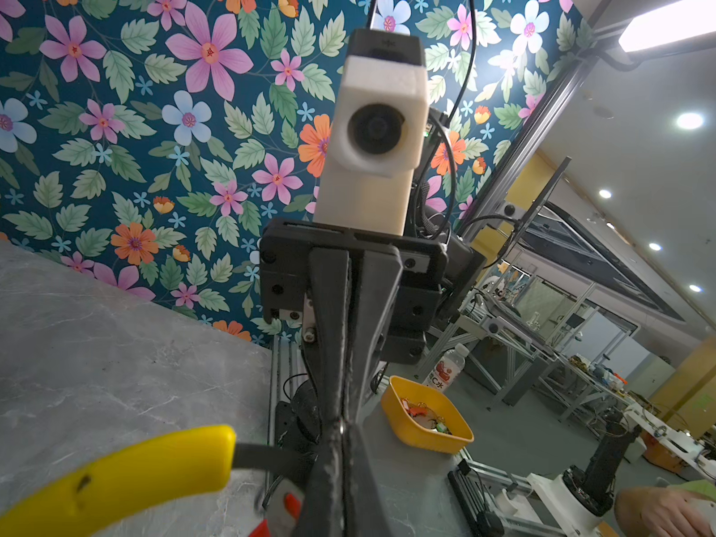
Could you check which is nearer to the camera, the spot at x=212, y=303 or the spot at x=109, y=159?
the spot at x=109, y=159
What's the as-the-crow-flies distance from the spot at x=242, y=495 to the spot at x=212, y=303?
about 16.4 inches
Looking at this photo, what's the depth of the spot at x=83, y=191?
about 22.3 inches
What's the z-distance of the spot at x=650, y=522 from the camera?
about 27.6 inches
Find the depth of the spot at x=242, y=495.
about 15.8 inches
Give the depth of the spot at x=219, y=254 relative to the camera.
about 26.4 inches
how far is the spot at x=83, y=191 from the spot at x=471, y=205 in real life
about 33.2 inches
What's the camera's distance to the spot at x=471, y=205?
about 30.0 inches
